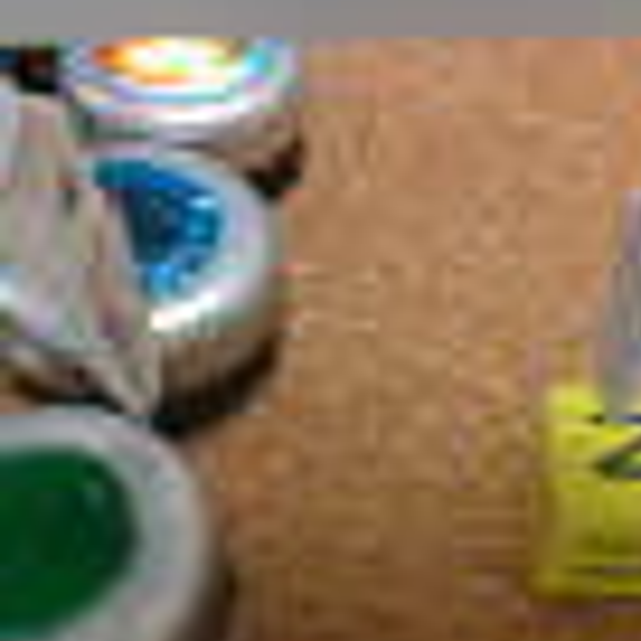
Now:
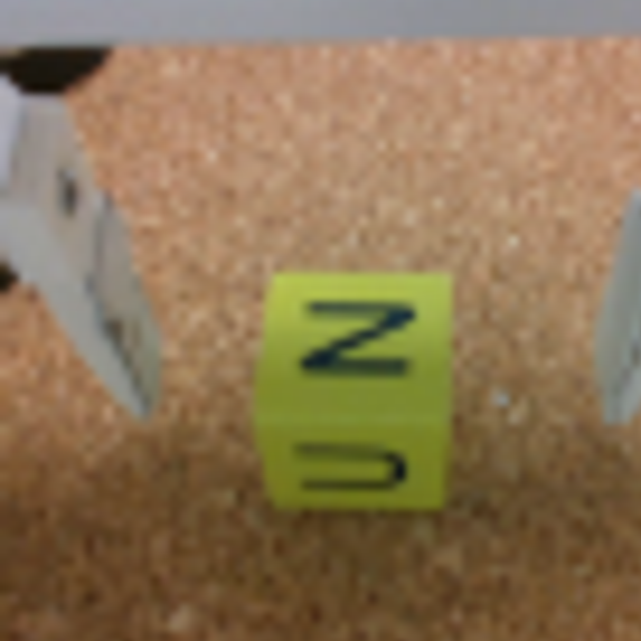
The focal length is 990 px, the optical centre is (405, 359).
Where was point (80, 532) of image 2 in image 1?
[365, 615]
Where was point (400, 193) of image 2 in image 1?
[586, 301]
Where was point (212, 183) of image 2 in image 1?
[416, 289]
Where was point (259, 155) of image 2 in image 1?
[453, 263]
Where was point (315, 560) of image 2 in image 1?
out of view
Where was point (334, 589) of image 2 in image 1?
out of view
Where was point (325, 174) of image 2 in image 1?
[516, 282]
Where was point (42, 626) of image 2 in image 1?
out of view
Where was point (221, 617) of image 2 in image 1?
out of view
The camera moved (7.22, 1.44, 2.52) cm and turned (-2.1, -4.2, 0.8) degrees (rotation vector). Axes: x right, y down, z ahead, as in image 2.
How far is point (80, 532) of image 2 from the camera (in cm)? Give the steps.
Match in image 1: (365, 615)
Lens distortion: small
Corrected for the turn = (365, 615) rotated by (2.1, 4.2, -0.8) degrees = (441, 577)
Disparity in x = 441 − 80 = 361 px
Pixels from centre = 441 − 405 = 36 px
Depth = (focal length × move right − pixels from centre × move ahead) ÷ disparity = (990 × 7.22 − 36 × 2.52) ÷ 361 = (7147.8 − 90.72) ÷ 361 = 7057.08 ÷ 361 = 19.5 cm
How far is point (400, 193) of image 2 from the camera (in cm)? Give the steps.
Match in image 1: (586, 301)
Lens distortion: small
Corrected for the turn = (586, 301) rotated by (2.1, 4.2, -0.8) degrees = (662, 260)
Disparity in x = 662 − 400 = 262 px
Pixels from centre = 662 − 405 = 257 px
Depth = (focal length × move right − pixels from centre × move ahead) ÷ disparity = (990 × 7.22 − 257 × 2.52) ÷ 262 = (7147.8 − 647.64) ÷ 262 = 6500.16 ÷ 262 = 24.8 cm
